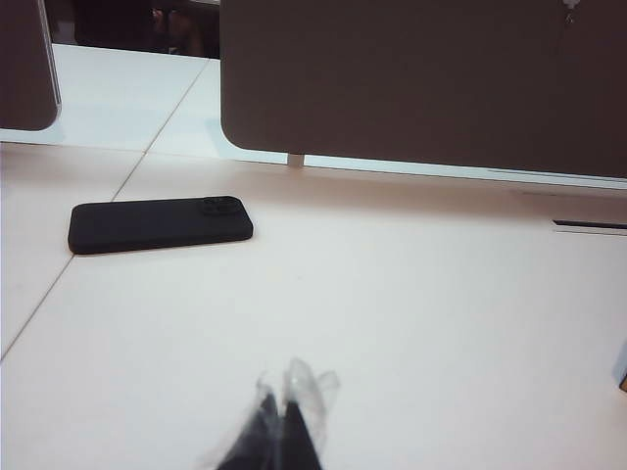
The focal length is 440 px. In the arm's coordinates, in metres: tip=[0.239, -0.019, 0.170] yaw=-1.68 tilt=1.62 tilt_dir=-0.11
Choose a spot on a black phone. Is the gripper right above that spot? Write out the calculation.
Black phone: at (103, 227)
Going straight down, the gripper lands: below the picture
Offset right in the picture: about -0.182 m
Offset up in the picture: about 0.297 m
Picture right, in the arm's axes = (cos(yaw), sin(yaw)) = (cos(-1.68), sin(-1.68)) = (-0.109, -0.994)
Picture up, in the arm's axes = (-sin(yaw), cos(yaw)) = (0.994, -0.109)
Move = offset right * picture right + offset up * picture up = -0.182 * (-0.109, -0.994) + 0.297 * (0.994, -0.109) = (0.315, 0.149) m
New position = tip + move = (0.239, -0.019) + (0.315, 0.149) = (0.554, 0.130) m
Length of the move = sqrt(0.315^2 + 0.149^2) = 0.348 m
Lined up (within 0.02 m)? 0.348 >= 0.02, so no
